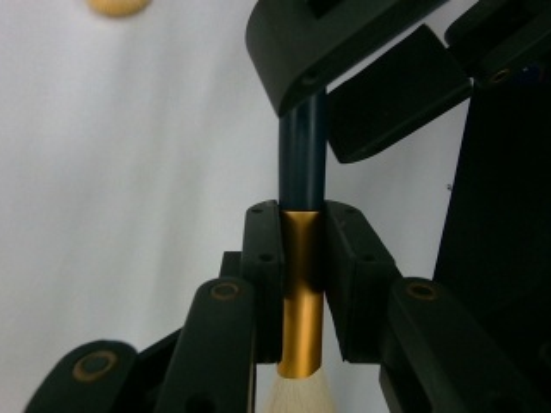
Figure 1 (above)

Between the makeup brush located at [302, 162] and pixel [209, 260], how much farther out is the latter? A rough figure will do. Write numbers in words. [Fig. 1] nine centimetres
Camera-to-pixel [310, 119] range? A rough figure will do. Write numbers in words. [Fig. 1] nine centimetres
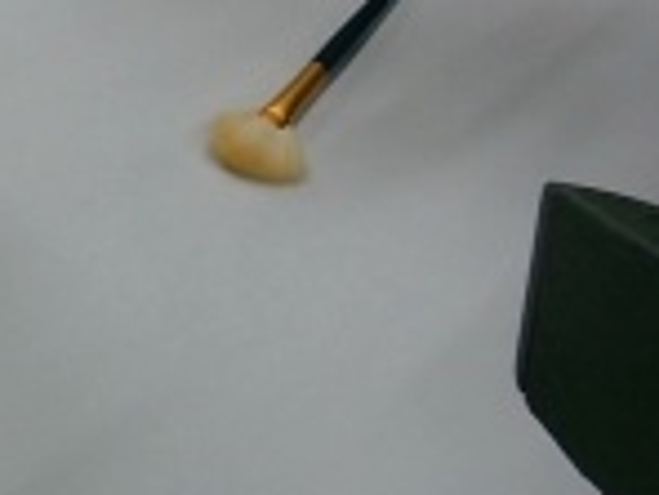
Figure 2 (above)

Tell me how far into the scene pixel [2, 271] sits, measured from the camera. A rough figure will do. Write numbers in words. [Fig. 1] sixteen centimetres
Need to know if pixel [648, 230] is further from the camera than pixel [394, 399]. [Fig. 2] no
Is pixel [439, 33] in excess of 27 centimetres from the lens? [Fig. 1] no
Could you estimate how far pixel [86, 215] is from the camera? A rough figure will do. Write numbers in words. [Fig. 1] sixteen centimetres
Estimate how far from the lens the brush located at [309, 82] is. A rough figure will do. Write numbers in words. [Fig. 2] thirty-one centimetres
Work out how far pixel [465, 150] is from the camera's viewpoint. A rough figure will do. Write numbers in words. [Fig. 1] twenty centimetres
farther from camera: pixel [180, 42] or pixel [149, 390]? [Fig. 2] pixel [180, 42]
